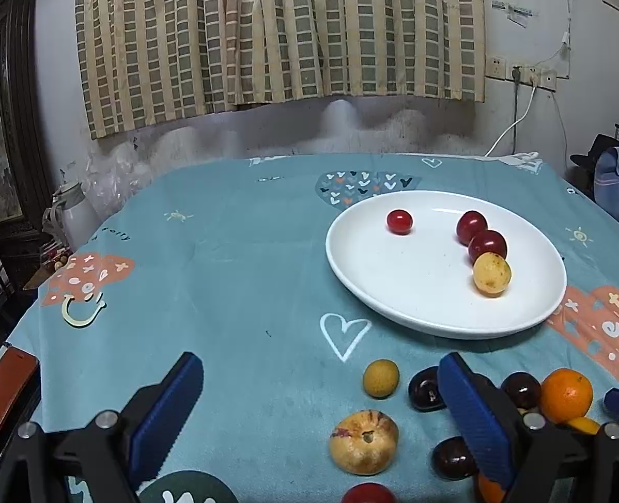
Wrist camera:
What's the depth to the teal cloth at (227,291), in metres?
Approx. 0.308 m

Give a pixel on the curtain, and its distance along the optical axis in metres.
(278,22), 0.736 m

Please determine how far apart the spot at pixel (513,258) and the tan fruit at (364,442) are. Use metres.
Approx. 0.274 m

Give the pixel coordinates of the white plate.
(423,301)

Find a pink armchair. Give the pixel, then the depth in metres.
Not in this picture

